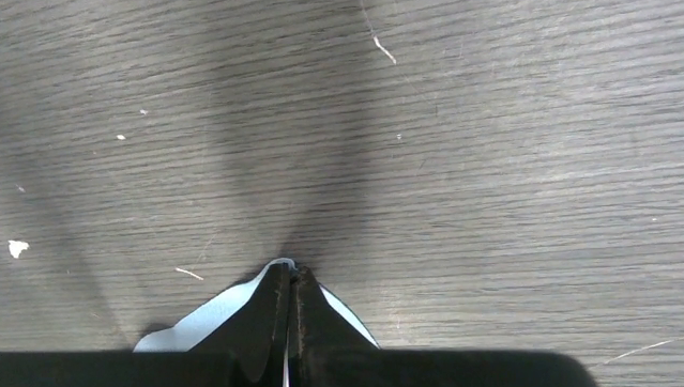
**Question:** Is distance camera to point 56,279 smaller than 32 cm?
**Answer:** Yes

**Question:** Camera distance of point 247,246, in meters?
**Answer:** 0.144 m

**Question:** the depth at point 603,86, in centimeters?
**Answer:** 11.4 cm

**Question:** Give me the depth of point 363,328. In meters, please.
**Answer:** 0.156 m

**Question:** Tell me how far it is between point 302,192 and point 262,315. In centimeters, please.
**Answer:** 4.6 cm

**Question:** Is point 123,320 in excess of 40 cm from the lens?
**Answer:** No

